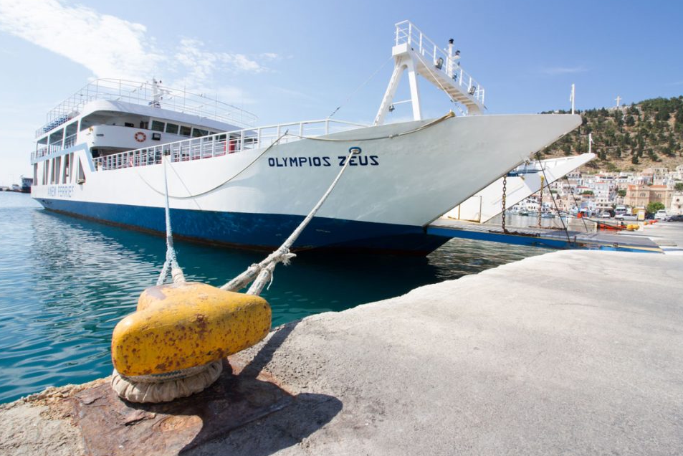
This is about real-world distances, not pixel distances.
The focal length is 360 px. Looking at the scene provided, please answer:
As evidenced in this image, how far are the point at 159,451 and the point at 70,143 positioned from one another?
29498 millimetres

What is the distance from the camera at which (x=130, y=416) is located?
1.75 m

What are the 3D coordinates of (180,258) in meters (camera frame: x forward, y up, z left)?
(10.85, -0.91, 4.81)

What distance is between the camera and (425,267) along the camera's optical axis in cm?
1046

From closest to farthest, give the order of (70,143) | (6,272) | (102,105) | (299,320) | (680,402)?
(680,402) → (299,320) → (6,272) → (102,105) → (70,143)

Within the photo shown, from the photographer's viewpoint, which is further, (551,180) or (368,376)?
(551,180)

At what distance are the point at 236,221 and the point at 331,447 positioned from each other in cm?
1014

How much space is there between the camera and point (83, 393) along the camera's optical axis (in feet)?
6.47

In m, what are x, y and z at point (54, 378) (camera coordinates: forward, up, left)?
(3.76, -1.55, 2.95)

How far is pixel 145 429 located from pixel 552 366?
2.31 metres

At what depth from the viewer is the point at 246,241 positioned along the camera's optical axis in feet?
37.8

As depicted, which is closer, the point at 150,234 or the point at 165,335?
the point at 165,335

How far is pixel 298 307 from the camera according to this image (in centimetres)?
652

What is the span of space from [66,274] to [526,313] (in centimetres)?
961

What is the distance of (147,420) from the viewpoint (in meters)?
1.73

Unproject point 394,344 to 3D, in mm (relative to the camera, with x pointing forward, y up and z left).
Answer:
(2549, -822, -376)

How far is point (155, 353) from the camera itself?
1.58 meters

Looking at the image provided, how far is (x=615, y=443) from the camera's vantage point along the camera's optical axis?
1.57 metres

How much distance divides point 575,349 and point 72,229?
21.3 m

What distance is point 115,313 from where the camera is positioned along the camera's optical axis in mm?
5826

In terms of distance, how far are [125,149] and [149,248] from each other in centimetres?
1116

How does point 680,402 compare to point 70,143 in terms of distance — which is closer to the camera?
point 680,402

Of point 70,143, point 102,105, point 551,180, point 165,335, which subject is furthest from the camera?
point 70,143
